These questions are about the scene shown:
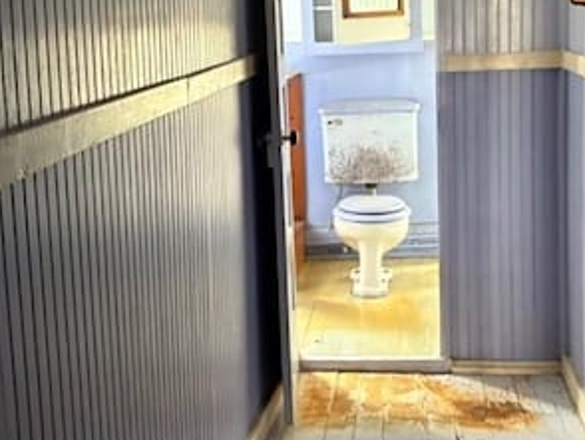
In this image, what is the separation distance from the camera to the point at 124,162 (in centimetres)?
181

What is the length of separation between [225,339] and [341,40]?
259cm

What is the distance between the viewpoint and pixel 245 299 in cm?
302

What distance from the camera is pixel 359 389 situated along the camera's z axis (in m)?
3.61

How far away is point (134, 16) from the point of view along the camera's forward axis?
6.12 feet

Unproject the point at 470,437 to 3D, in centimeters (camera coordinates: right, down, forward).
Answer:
(57, 70, 316)

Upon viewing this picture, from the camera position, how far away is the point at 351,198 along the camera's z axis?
471 cm

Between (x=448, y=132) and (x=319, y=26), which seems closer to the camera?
(x=448, y=132)

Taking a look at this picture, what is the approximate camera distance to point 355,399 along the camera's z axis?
352cm

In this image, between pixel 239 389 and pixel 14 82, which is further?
pixel 239 389

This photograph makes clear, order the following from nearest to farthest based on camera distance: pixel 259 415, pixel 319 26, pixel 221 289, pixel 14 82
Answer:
pixel 14 82 → pixel 221 289 → pixel 259 415 → pixel 319 26

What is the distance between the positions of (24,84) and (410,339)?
111 inches

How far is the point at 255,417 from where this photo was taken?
3143 millimetres

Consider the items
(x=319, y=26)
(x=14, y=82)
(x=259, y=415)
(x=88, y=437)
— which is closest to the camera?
(x=14, y=82)

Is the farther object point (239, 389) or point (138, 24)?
point (239, 389)

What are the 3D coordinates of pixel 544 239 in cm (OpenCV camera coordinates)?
(94, 7, 360)

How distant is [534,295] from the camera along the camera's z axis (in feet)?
12.0

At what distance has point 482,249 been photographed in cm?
366

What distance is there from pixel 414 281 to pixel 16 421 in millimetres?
3556

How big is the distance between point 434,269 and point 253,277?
202 cm

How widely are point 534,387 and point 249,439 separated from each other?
1135 mm

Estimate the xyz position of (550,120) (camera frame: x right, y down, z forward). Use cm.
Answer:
(94, -36, 350)

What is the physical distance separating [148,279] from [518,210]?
198 centimetres
